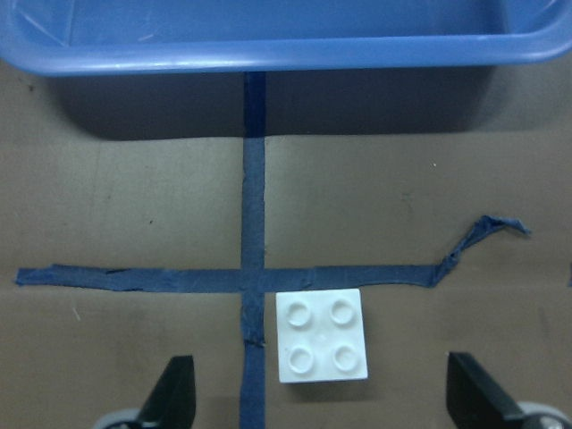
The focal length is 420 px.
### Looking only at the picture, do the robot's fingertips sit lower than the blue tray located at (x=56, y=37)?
yes

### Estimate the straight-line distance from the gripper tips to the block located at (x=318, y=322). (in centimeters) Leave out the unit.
1.8

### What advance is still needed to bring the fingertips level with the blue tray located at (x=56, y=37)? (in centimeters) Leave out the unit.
5.5

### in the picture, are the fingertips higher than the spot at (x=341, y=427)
yes

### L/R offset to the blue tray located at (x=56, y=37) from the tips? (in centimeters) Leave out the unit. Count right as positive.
-12.4

